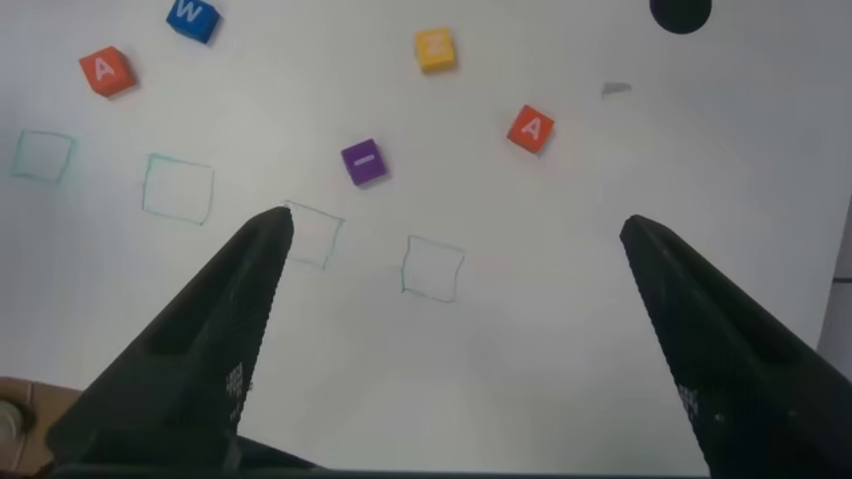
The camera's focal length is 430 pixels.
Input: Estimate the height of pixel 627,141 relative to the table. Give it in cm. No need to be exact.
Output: 0 centimetres
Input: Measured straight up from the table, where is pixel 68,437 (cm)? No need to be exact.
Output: 31 centimetres
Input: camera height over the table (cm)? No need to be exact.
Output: 38 centimetres
